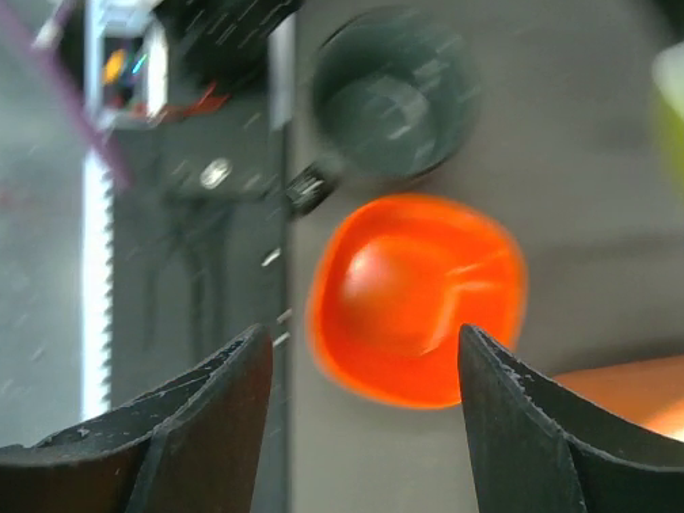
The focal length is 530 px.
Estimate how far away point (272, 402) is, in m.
0.350
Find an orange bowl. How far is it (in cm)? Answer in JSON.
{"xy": [415, 266], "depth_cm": 36.0}
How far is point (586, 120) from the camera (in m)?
0.379
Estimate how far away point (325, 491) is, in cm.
35.5
